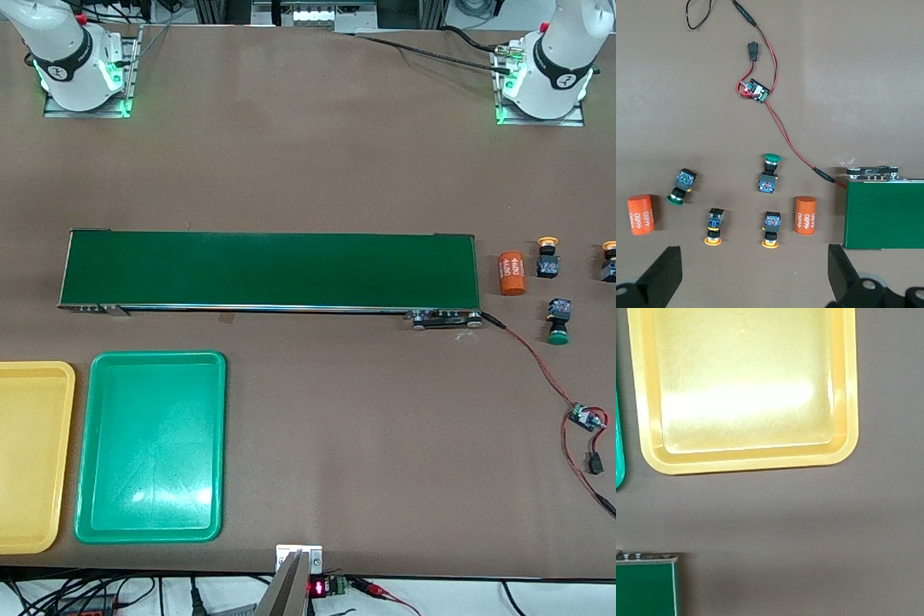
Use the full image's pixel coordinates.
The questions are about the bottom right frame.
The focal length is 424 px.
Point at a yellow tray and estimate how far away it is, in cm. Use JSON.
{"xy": [741, 357], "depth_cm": 52.4}
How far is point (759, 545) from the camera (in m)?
0.560
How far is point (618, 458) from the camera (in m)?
0.521
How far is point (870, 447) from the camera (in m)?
0.541
